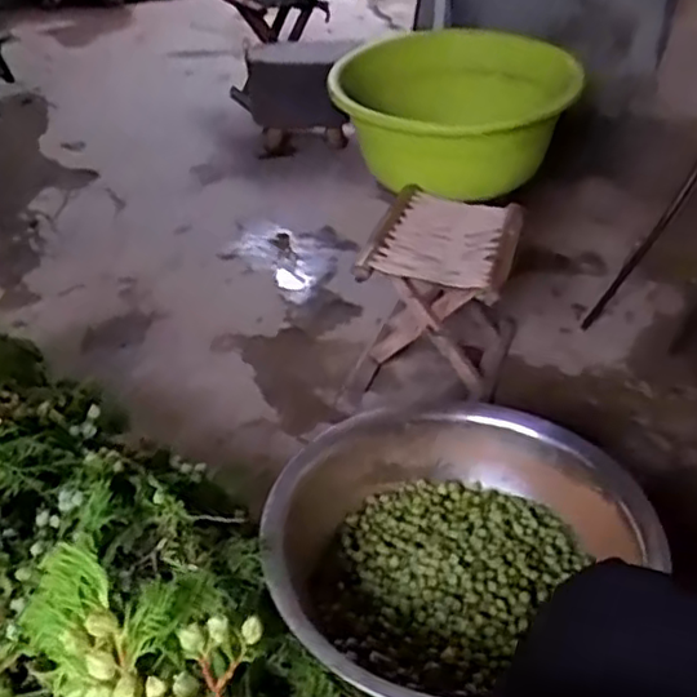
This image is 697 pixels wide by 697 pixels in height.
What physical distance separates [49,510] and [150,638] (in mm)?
454

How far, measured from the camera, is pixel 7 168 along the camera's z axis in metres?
2.095

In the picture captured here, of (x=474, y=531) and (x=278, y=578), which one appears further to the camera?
(x=474, y=531)

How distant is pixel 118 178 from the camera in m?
1.930

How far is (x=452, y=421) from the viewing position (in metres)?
1.070

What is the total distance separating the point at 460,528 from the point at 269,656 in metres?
0.326

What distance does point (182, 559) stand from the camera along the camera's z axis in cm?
79.6

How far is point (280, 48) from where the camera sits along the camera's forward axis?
2262 millimetres

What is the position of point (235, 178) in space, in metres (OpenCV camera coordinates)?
(-0.287, -0.432, 1.972)

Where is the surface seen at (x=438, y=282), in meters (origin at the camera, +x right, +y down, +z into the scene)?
(0.136, -0.101, 1.169)

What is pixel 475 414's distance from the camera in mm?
1058

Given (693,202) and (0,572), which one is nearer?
(0,572)

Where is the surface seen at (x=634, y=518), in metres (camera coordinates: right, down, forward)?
(0.329, 0.195, 0.886)

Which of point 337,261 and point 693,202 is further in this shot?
point 337,261

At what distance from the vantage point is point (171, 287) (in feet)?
5.220

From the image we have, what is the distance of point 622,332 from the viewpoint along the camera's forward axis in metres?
1.526

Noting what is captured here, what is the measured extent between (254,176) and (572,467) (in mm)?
1313

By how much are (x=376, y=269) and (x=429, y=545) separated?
0.420 metres

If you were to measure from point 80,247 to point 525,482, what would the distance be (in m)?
1.140

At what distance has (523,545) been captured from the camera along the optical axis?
3.273ft

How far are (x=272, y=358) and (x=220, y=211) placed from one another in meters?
0.512

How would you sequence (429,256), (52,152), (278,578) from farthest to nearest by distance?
(52,152) → (429,256) → (278,578)

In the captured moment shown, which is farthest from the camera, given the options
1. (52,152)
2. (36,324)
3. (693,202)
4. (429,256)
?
(52,152)
